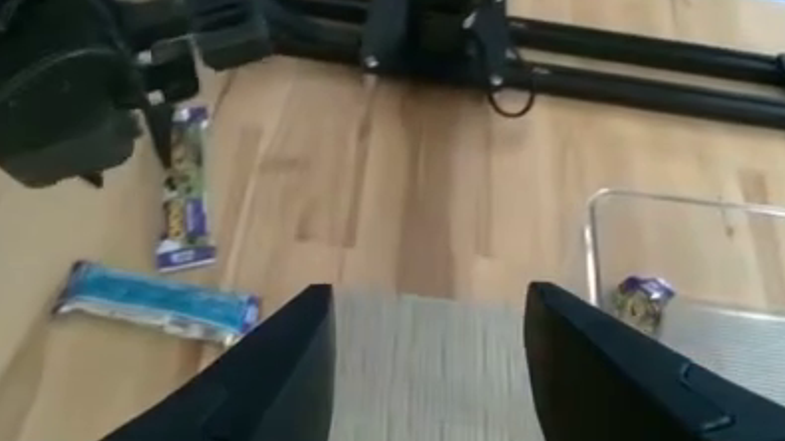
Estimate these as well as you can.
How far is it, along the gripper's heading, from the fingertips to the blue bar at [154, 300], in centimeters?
27.8
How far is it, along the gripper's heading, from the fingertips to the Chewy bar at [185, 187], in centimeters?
35.1
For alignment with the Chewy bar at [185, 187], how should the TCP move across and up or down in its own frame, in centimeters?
left: 14.6 and down: 10.4
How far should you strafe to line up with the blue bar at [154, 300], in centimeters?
left: 15.2
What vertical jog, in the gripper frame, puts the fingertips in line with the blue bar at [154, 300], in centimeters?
down: 15.7
